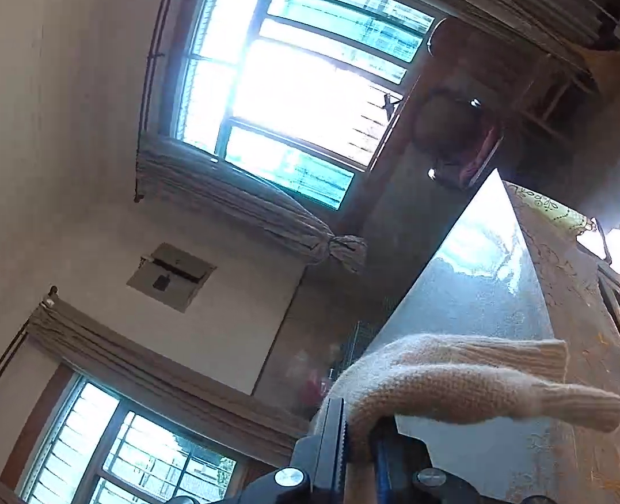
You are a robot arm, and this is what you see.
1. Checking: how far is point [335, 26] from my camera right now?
2028 mm.
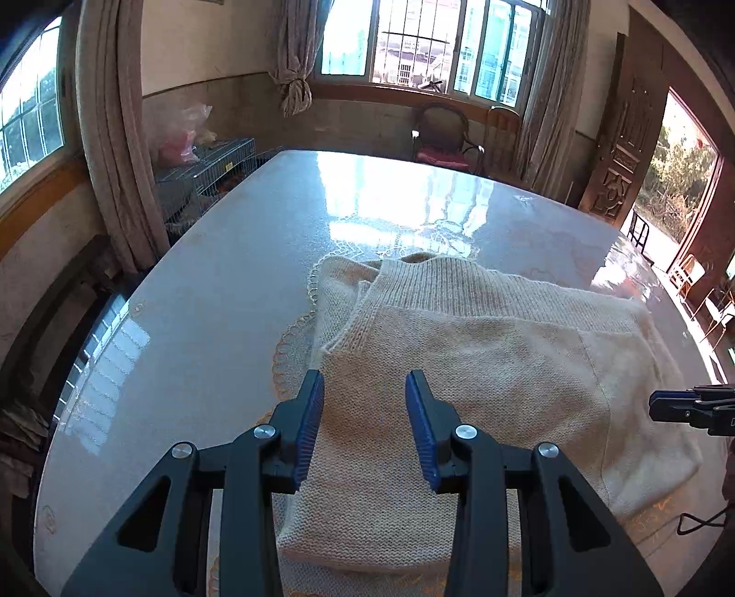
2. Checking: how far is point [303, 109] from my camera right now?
1821 mm.
